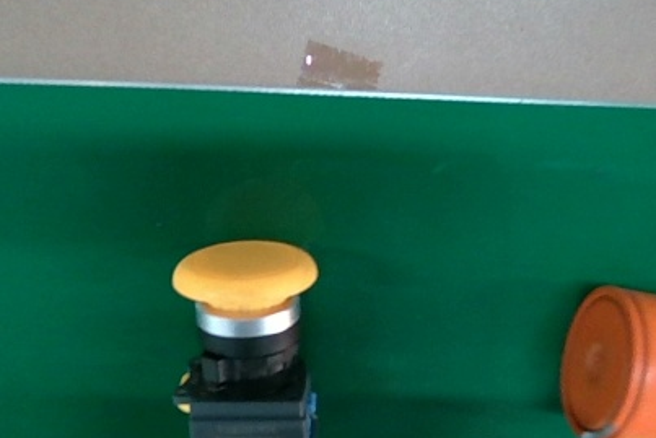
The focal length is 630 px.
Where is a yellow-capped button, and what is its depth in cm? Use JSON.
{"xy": [241, 277], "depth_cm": 16.8}
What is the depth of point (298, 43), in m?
0.235
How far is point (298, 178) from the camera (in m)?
0.181
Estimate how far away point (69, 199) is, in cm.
18.1
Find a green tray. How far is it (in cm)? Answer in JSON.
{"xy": [13, 222], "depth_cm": 18.2}
